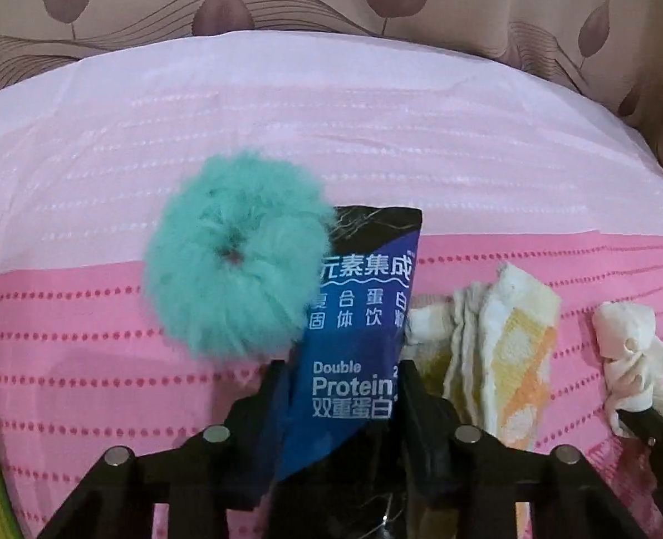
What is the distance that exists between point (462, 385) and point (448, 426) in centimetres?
3.0

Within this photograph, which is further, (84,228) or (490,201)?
(490,201)

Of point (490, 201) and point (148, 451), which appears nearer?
point (148, 451)

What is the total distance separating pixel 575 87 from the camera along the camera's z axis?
312 mm

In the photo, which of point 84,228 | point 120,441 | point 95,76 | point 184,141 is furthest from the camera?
point 95,76

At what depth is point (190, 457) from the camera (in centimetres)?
6.7

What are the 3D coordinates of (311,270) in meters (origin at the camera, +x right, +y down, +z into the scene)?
(-0.007, 0.000, 0.121)

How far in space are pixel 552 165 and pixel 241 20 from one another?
11.06 inches

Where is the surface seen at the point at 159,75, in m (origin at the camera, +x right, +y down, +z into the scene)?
(-0.124, -0.139, 0.194)

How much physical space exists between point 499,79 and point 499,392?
29.2 centimetres

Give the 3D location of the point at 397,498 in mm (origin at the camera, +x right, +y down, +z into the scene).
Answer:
(19, 67, 83)

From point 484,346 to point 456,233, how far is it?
0.079 meters

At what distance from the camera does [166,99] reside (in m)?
0.183

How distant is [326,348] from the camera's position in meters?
0.112

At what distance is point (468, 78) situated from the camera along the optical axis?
0.248m

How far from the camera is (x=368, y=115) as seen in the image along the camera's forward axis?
0.657 feet

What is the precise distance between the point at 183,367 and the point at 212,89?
173 millimetres

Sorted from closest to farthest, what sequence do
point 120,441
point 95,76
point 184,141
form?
point 120,441 < point 184,141 < point 95,76

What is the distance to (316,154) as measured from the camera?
17.8 centimetres

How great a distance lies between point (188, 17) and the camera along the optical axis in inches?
8.21

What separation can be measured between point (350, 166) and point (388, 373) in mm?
115

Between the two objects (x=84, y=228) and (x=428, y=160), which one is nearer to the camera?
(x=84, y=228)

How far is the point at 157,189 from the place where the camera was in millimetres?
153
